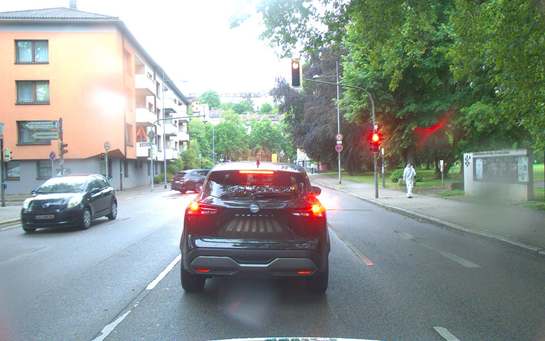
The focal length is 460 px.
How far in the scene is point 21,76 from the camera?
32.9 m

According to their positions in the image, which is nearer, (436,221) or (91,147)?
(436,221)

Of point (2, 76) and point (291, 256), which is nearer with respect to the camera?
point (291, 256)

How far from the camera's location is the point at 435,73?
3120cm

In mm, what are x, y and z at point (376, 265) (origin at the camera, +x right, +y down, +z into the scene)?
(1618, 1511, 7455)

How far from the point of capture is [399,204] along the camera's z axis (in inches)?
734

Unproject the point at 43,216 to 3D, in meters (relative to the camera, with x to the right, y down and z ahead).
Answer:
(-6.26, 1.25, 12.31)

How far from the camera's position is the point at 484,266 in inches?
291

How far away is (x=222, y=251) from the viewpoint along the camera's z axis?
506cm

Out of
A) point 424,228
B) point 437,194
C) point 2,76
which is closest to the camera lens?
point 424,228

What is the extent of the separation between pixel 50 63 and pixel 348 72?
2145cm

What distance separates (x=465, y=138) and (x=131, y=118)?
27.4 metres

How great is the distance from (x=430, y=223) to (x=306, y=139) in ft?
133

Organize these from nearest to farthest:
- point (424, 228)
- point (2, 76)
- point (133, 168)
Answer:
point (424, 228), point (2, 76), point (133, 168)

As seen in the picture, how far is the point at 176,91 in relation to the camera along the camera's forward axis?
63.3 meters

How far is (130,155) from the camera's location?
36.7m

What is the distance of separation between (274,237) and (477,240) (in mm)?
6888

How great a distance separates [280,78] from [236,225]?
194 ft

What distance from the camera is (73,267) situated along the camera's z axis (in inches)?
291

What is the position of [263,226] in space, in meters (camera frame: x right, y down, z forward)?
(-0.15, 0.62, 5.10)

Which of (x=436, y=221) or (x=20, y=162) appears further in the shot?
(x=20, y=162)

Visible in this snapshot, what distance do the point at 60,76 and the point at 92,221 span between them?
23.8 metres

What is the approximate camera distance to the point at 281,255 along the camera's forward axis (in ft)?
16.6
